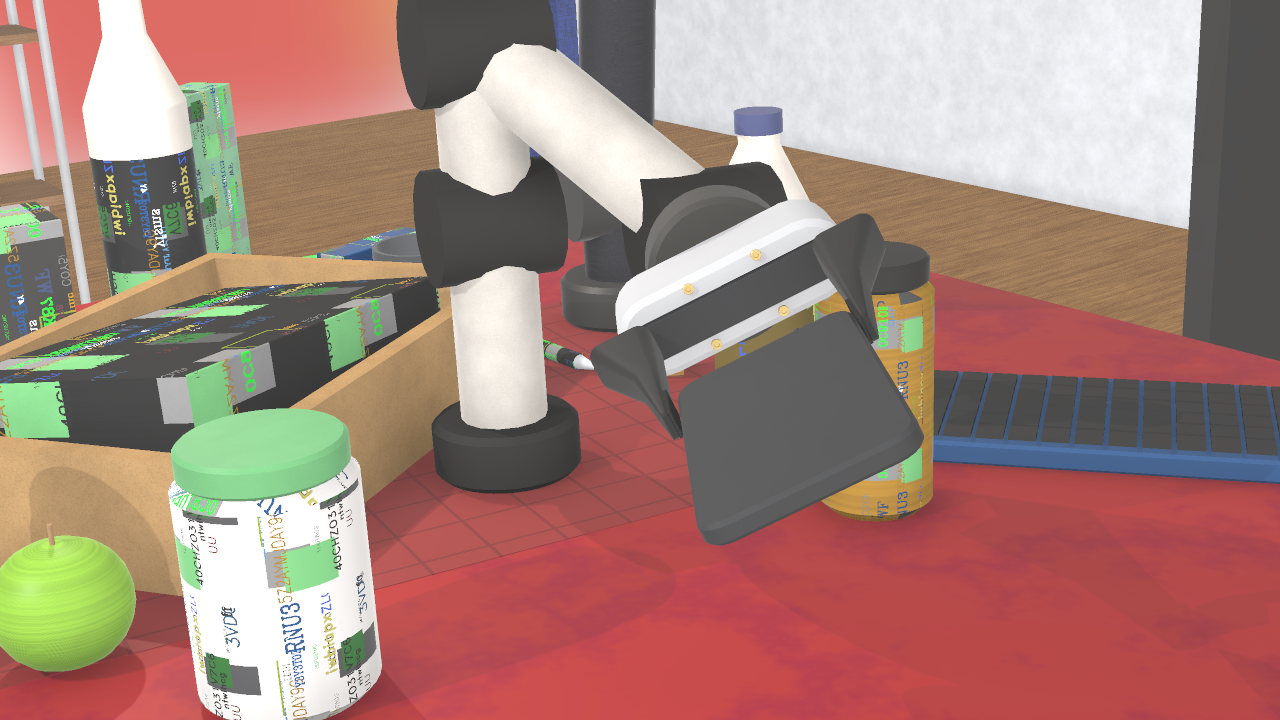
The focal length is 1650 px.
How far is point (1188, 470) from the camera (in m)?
0.94
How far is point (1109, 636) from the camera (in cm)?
77.4
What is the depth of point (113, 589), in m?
0.78
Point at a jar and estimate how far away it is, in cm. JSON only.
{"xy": [275, 565], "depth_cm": 70.1}
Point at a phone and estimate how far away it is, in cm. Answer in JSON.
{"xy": [791, 427], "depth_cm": 54.7}
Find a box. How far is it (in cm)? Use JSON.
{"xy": [204, 360], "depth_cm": 90.3}
